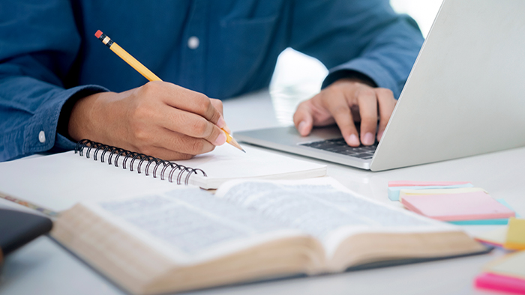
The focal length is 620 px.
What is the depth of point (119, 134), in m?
0.491
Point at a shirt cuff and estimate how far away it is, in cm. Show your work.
Location: (49, 121)
Opposite edges: (26, 154), (84, 85)
Size in pixels = √((84 − 26)² + (154 − 85)²) = 90 px
Actual size ≈ 7.6 cm
Distance = focal length × actual size ÷ size in pixels = 620 × 7.6 ÷ 90 = 52.4 cm
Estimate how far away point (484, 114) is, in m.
0.504
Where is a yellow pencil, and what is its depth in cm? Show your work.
Location: (145, 72)
Opposite edges: (94, 33), (244, 151)
Size in pixels = √((244 − 94)² + (151 − 33)²) = 191 px
Actual size ≈ 16.3 cm
Distance = focal length × actual size ÷ size in pixels = 620 × 16.3 ÷ 191 = 52.9 cm
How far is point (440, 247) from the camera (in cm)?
32.4
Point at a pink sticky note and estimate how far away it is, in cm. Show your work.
Location: (457, 207)
Opposite edges: (401, 202), (514, 213)
Size in pixels = √((514 − 401)² + (213 − 202)²) = 114 px
Actual size ≈ 6.9 cm
Distance = focal length × actual size ÷ size in pixels = 620 × 6.9 ÷ 114 = 37.5 cm
